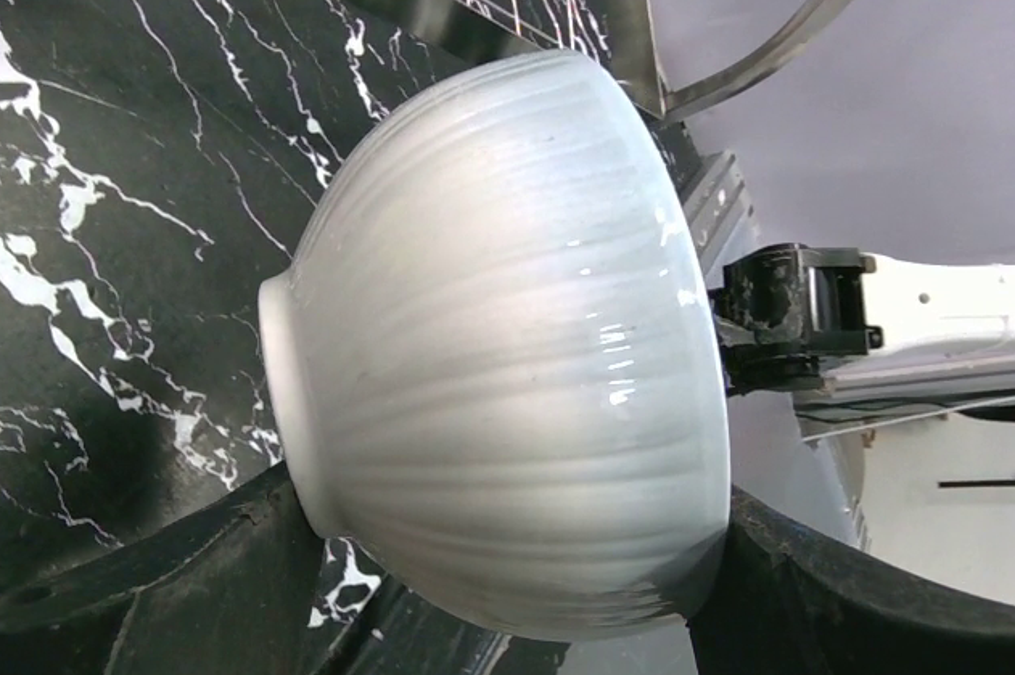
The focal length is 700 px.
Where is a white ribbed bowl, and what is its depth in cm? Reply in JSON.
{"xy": [491, 341], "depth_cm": 9.5}
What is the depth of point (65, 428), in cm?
22.1
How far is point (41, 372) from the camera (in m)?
0.217
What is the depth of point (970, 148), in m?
0.595
